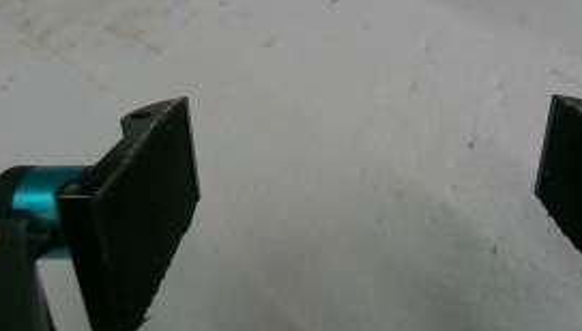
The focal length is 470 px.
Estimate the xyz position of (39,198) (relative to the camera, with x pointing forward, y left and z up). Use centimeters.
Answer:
(7.9, 4.0, -0.5)

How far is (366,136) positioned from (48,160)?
9.7 cm

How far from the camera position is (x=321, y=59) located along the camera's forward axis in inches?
6.28

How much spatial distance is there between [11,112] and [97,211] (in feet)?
0.38

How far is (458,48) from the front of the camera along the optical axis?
156mm

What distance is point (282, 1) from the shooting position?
0.588 feet

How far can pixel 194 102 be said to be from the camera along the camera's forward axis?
0.510 ft

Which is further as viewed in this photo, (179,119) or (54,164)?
(54,164)

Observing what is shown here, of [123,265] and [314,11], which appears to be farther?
[314,11]

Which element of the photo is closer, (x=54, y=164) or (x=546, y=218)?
(x=546, y=218)

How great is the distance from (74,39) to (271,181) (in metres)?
0.10

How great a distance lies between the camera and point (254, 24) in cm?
17.3

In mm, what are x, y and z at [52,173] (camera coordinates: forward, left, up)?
(82, 40, -1)

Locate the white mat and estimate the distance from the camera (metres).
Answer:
(327, 31), 0.167 metres

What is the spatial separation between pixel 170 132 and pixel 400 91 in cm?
8.1

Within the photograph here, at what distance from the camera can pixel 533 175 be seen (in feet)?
0.41

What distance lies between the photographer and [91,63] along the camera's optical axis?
17.2 cm

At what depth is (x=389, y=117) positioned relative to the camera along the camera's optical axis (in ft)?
0.47
